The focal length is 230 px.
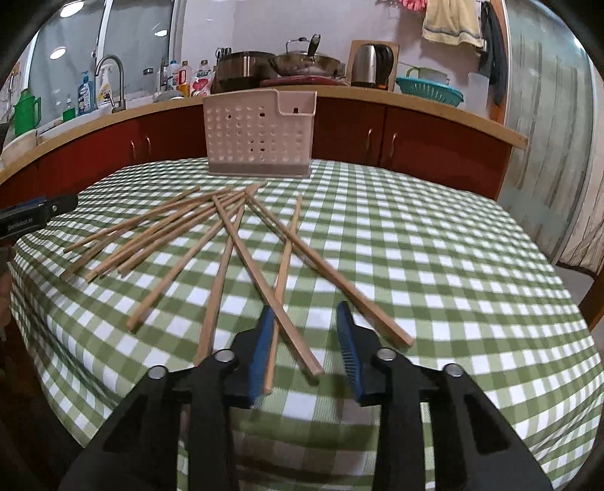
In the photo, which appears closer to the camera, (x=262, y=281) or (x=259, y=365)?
(x=259, y=365)

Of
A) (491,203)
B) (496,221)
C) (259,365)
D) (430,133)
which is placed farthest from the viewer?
(430,133)

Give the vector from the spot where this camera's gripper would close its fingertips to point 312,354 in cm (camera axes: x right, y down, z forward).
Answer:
(0.4, 1.8, -1.1)

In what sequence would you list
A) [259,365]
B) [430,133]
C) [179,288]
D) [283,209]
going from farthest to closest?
1. [430,133]
2. [283,209]
3. [179,288]
4. [259,365]

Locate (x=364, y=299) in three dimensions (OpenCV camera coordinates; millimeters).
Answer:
(40, 30, 149)

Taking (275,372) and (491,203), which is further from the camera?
(491,203)

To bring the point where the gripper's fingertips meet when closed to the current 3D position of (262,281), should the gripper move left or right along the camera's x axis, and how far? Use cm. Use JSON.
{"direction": "left", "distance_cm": 3.0}

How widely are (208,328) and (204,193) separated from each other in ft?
0.791

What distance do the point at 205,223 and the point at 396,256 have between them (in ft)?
0.660

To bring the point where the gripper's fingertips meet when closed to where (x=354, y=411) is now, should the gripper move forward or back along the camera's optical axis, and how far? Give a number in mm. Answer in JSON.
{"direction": "back", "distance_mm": 34}

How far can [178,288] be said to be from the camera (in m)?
0.157

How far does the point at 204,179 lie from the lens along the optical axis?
359 millimetres

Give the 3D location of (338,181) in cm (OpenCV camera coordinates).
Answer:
(5.6, -11.8, 36.0)

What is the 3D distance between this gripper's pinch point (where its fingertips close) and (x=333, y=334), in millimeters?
22

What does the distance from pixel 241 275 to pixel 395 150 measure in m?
0.597

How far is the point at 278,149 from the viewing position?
33.4 centimetres

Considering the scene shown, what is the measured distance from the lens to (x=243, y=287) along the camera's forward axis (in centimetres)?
16.3

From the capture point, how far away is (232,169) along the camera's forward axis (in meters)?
0.363

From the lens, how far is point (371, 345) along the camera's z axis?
0.086 metres

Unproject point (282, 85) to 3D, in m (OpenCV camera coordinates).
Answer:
(-0.083, -0.679, 0.744)

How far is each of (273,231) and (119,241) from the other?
183 mm

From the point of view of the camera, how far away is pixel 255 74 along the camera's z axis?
0.840 meters

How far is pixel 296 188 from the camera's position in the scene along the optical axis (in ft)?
1.064

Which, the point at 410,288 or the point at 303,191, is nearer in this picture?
the point at 410,288

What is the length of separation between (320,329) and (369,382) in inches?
2.80

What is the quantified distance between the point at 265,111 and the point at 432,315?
0.335 metres

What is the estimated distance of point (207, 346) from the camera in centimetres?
11.8
